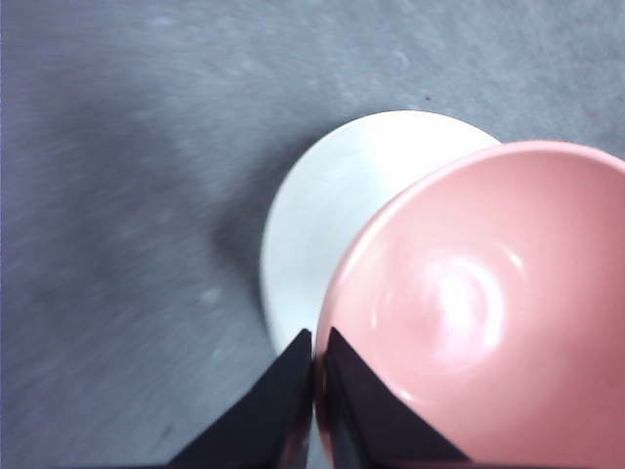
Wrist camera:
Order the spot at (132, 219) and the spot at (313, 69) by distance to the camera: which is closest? The spot at (132, 219), it seems.
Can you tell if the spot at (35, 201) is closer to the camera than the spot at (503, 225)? no
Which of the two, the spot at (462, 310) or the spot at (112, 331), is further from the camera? The spot at (112, 331) is further away.
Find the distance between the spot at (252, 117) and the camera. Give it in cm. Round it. It's roughly 28 centimetres from the lens.
